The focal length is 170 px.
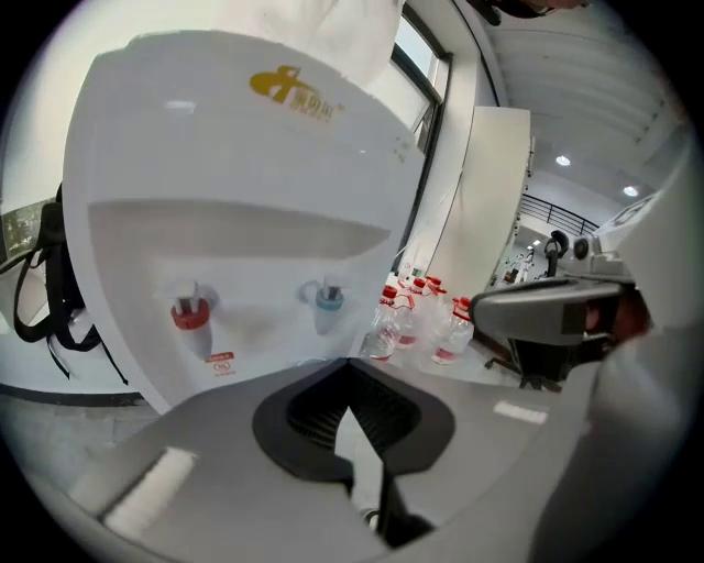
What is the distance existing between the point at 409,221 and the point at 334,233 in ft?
4.12

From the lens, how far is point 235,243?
10.5 centimetres

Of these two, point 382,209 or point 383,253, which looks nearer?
point 382,209

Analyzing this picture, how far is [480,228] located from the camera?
2.812 ft

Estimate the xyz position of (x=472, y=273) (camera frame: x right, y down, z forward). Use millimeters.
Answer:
(791, -43, 920)

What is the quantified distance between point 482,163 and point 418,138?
54.1cm

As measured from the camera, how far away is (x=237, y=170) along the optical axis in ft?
0.26

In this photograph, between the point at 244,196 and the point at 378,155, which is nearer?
the point at 244,196

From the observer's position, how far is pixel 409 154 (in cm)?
14.7

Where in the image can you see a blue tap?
(328, 304)

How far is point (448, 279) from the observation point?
3.425 feet

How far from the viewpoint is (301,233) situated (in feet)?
0.43

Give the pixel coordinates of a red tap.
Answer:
(190, 317)

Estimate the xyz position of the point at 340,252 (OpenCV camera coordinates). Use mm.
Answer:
(-8, -27, 162)

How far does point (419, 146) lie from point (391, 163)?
4.532 feet

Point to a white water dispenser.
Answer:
[241,209]

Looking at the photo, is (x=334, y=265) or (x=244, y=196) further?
(x=334, y=265)

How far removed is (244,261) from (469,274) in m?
1.19

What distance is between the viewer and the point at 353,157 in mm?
116

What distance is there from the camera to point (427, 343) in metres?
0.85
